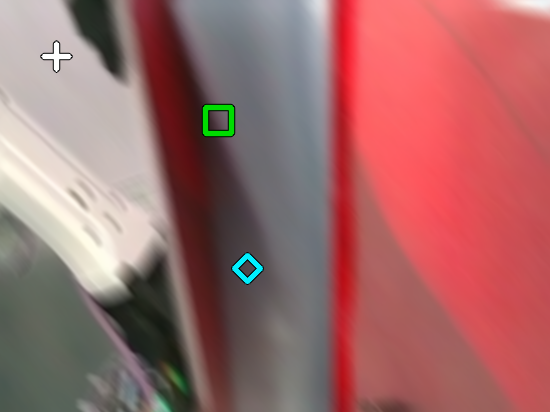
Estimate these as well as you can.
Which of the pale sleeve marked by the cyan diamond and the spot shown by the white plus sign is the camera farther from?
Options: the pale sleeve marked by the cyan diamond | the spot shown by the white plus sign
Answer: the spot shown by the white plus sign
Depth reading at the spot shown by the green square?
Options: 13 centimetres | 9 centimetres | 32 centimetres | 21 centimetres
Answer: 9 centimetres
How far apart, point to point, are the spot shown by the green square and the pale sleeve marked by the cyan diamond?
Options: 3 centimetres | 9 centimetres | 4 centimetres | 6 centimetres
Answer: 3 centimetres
